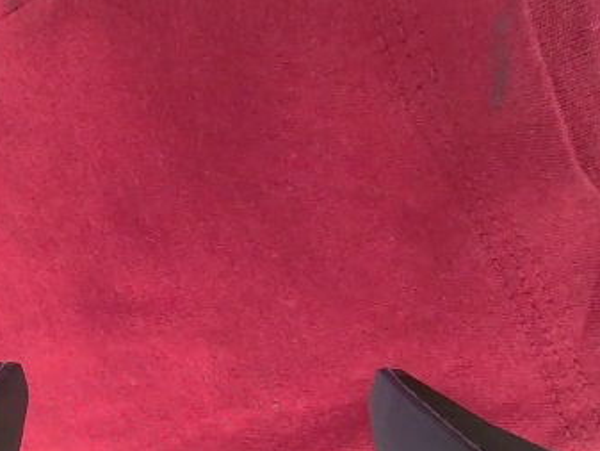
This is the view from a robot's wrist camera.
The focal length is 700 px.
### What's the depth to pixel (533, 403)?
6.9 inches

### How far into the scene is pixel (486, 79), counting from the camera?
5.9 inches

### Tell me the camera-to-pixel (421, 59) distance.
6.0 inches

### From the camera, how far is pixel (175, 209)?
6.7 inches

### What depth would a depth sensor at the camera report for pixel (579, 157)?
6.0 inches

